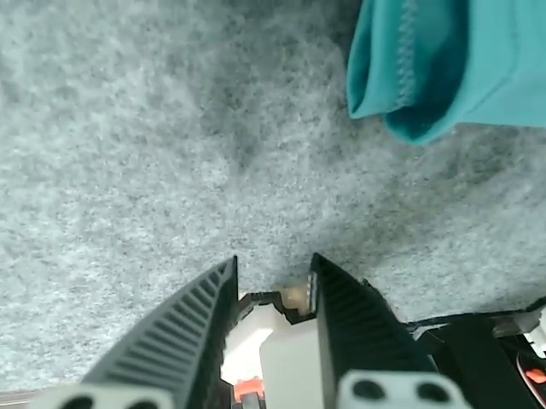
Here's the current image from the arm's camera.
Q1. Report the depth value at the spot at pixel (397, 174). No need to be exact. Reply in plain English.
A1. That's 152 mm.

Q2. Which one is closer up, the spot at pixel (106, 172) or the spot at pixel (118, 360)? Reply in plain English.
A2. The spot at pixel (118, 360) is the nearer one.

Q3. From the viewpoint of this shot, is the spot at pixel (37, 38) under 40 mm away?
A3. no

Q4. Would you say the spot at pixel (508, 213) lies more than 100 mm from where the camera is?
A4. yes

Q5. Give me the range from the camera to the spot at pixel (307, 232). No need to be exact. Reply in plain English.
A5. It's about 167 mm away.

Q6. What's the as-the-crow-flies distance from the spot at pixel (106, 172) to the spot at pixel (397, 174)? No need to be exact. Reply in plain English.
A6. My estimate is 107 mm.

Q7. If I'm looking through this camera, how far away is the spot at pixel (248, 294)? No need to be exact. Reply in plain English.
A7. The depth is 192 mm.

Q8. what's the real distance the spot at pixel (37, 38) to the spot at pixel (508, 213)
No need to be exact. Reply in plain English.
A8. Straight line: 197 mm.

